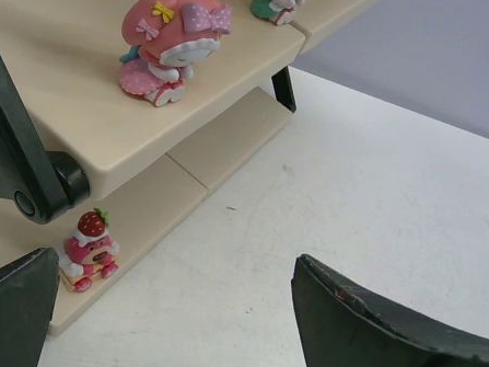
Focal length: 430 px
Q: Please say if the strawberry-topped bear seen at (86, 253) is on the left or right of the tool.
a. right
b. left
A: b
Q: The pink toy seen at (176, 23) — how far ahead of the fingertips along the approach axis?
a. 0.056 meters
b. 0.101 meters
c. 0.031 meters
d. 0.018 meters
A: b
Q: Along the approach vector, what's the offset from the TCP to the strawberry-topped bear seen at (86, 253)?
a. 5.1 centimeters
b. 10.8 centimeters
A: b
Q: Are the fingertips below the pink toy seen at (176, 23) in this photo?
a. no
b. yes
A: b
